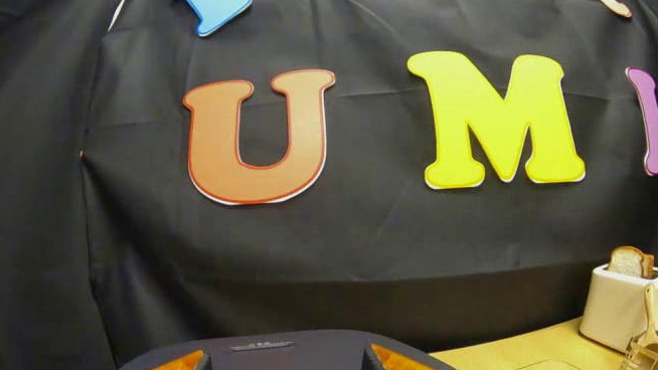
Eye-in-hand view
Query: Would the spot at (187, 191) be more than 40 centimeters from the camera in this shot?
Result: Yes
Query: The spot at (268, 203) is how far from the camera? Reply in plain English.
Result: The spot at (268, 203) appears at a camera distance of 54.8 centimeters.
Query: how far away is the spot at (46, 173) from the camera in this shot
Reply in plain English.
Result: Measured from the camera, the spot at (46, 173) is 48.2 centimeters away.
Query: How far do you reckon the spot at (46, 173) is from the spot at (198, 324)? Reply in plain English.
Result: The vector from the spot at (46, 173) to the spot at (198, 324) has a length of 50.5 centimeters.
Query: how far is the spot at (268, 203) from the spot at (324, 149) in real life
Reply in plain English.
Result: As the crow flies, the spot at (324, 149) to the spot at (268, 203) is 14.6 centimeters.
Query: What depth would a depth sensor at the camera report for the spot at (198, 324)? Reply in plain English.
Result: The camera is separated from the spot at (198, 324) by 55.8 centimeters.
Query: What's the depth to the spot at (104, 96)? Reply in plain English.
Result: In camera coordinates, the spot at (104, 96) has a depth of 59.8 centimeters.
